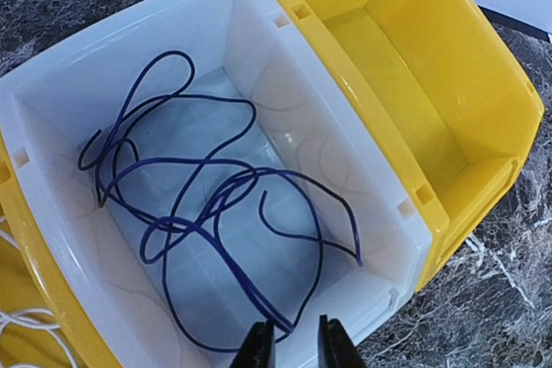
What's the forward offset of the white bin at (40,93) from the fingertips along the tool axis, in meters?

0.043 meters

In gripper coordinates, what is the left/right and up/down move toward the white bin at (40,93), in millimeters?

Left by 99 millimeters / up by 65 millimeters

